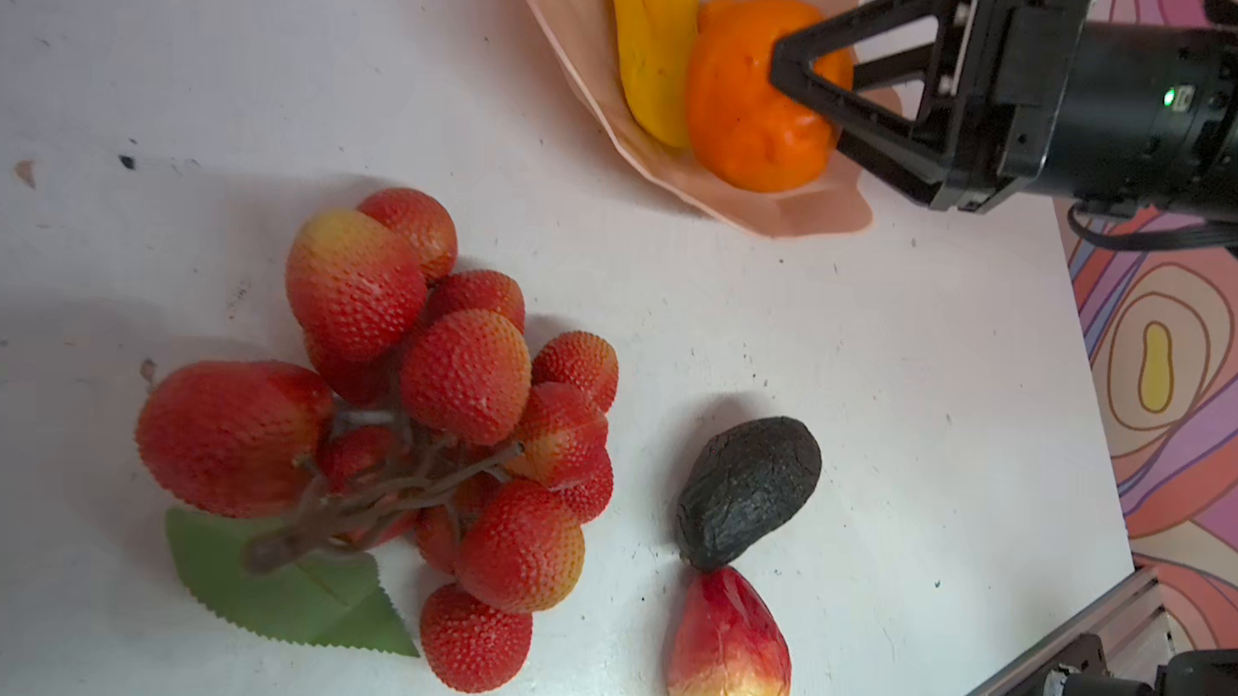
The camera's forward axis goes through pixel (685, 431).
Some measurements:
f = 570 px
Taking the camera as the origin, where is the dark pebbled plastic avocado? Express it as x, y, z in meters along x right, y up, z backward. (0.033, -0.017, -0.273)
